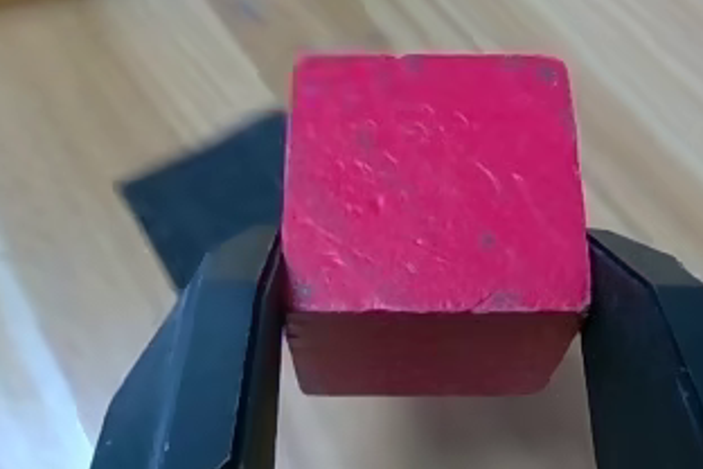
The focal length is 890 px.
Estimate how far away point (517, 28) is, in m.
0.26
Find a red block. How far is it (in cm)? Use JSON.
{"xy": [433, 233], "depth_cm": 11.8}
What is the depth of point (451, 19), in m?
0.26
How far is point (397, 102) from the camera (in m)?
0.13
